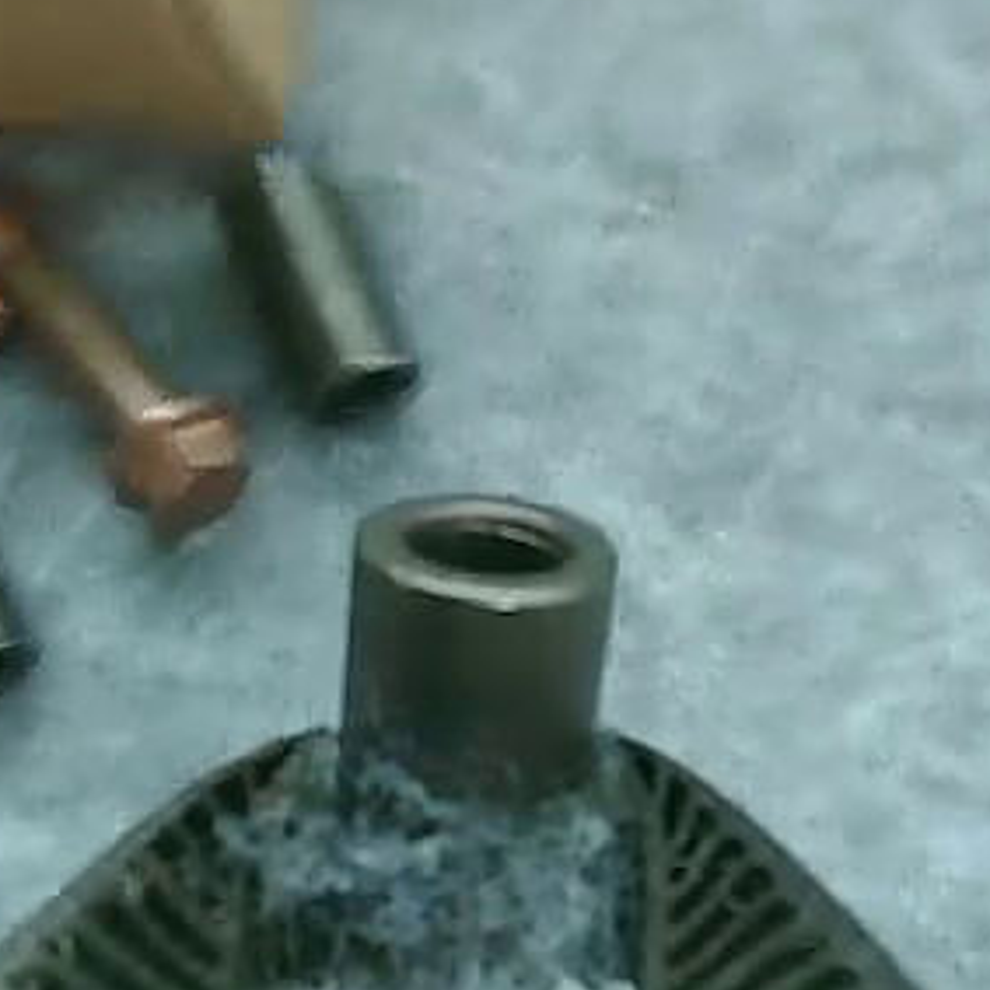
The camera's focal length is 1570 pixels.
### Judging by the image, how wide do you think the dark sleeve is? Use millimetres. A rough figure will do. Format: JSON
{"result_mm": 17}

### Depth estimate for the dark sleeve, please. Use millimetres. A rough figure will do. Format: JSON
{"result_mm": 102}

